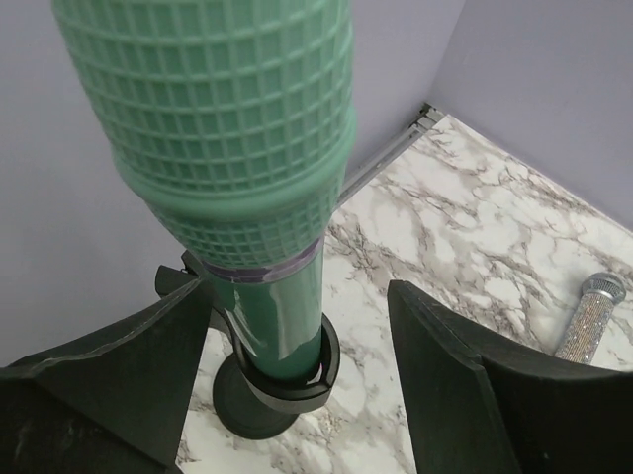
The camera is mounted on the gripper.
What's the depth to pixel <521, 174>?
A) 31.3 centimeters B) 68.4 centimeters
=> B
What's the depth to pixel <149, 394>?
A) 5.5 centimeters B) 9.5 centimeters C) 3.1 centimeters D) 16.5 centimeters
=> B
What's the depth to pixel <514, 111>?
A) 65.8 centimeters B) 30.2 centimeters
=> A
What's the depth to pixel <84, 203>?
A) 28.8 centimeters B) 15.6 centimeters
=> A
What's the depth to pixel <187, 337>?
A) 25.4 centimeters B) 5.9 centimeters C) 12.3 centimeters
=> C
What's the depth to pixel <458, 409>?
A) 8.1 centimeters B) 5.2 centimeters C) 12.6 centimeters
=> A
